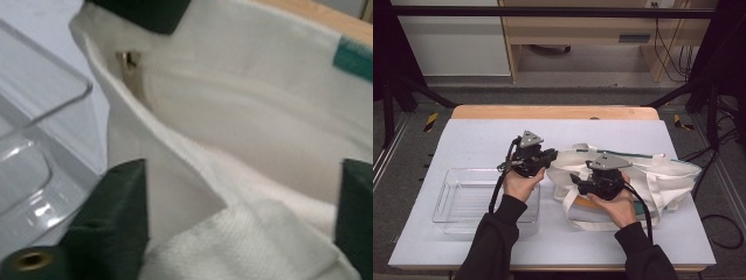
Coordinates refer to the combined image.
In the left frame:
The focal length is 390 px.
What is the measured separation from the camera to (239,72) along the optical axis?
0.137 m

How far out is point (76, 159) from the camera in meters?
0.259

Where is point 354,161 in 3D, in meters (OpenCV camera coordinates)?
(0.042, 0.005, 0.094)

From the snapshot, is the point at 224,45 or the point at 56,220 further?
the point at 56,220

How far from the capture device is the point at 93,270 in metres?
0.068

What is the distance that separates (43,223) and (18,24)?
0.822 feet

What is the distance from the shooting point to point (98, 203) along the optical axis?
7.8cm

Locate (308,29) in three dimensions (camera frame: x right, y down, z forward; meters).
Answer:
(0.038, -0.034, 0.120)

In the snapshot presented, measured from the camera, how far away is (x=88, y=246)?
0.068 m

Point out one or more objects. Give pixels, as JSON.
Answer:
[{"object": "strap", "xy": [227, 275]}]

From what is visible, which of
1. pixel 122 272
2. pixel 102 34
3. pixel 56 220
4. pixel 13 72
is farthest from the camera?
pixel 13 72

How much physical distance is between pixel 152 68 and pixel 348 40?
0.234 feet

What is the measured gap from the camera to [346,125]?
12.4 cm

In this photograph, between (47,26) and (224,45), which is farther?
(47,26)

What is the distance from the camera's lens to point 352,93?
0.119 m

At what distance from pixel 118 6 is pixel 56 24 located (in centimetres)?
29.6

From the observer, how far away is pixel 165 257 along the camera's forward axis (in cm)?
8.6

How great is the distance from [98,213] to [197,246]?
2.5 centimetres
